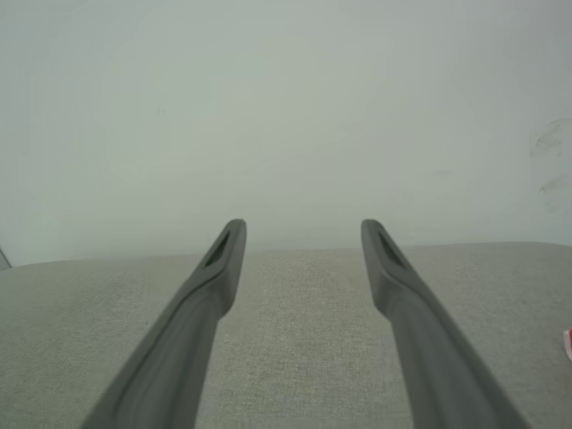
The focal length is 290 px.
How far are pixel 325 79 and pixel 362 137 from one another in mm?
125

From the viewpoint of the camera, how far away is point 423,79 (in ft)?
1.602

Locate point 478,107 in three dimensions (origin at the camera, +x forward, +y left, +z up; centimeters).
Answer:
(48.8, -33.6, 18.7)

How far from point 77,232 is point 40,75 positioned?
38.2 centimetres

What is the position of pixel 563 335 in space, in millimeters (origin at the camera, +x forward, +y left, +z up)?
(252, -259, -113)

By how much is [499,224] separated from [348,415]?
20.90 inches

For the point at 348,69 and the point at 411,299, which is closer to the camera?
the point at 411,299

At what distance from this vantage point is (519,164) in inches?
20.15

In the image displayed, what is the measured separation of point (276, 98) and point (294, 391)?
47.6cm

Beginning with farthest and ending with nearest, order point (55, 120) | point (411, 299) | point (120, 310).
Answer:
point (55, 120) > point (120, 310) > point (411, 299)

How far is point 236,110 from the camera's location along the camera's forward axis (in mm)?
571

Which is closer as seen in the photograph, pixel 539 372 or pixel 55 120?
pixel 539 372

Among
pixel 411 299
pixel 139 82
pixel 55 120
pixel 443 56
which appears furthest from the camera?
pixel 55 120

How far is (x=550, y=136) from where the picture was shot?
483mm

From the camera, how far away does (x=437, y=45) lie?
1.524 feet

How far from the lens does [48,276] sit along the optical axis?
1.751 feet

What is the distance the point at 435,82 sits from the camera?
1.596ft

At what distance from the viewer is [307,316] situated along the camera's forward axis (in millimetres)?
326

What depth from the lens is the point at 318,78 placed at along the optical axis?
0.520m

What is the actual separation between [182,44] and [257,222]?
1.238 ft

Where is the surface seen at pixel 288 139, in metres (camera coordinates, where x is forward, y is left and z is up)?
(0.575, -0.005, 0.147)

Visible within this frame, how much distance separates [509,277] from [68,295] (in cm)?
61.4
